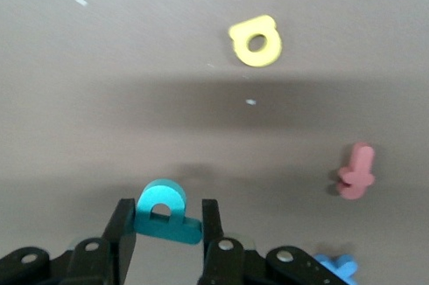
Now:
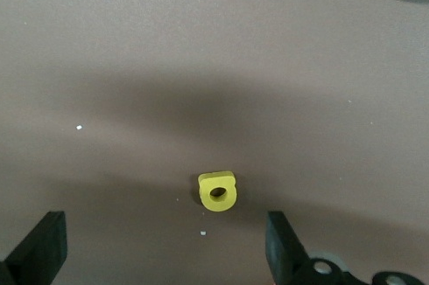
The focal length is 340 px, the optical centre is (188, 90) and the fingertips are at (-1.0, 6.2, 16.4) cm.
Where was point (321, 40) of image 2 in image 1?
out of view
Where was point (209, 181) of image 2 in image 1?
[242, 27]
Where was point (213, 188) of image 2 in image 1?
[249, 36]
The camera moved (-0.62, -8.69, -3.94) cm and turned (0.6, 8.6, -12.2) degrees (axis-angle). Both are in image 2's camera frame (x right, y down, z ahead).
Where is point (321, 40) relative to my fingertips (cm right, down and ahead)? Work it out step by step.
Match in image 1: out of view, so can't triangulate
Depth by eye ~ 21.5 cm
Right of the camera = (x - centre x) * depth / focal length = (321 - 188) * 21.5 / 340 = 8.4 cm
Down from the camera = (y - centre y) * depth / focal length = (40 - 90) * 21.5 / 340 = -3.2 cm
From the fingertips = (right, down, depth) - fingertips = (8.4, -3.2, 21.5) - (-1.0, 6.2, 16.4) = (9.4, -9.4, 5.1) cm
Is that point where the fingertips would close? no
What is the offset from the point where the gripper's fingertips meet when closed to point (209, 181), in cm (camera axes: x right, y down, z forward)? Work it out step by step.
Match in image 1: (242, 27)
Lens distortion: small
Corrected for the turn = (242, 27) rotated by (-0.6, -8.6, 12.2) degrees = (202, 39)
Shift in y = 39 - 181 = -142 px
Pixels from centre = 39 - 90 = -51 px
Depth = (focal length * move down - pixels from centre * move ahead) / shift = (340 * (-8.69) - (-51) * (-3.94)) / (-142) = (-2954.6 - 200.94) / (-142) = -3155.54 / (-142) = 22.2 cm
Right of the camera = (x - centre x) * depth / focal length = (209 - 188) * 22.2 / 340 = 1.4 cm
Down from the camera = (y - centre y) * depth / focal length = (181 - 90) * 22.2 / 340 = 5.9 cm
From the fingertips = (right, down, depth) - fingertips = (1.4, 5.9, 22.2) - (-1.0, 6.2, 16.4) = (2.4, -0.3, 5.8) cm
Is that point where the fingertips would close? no
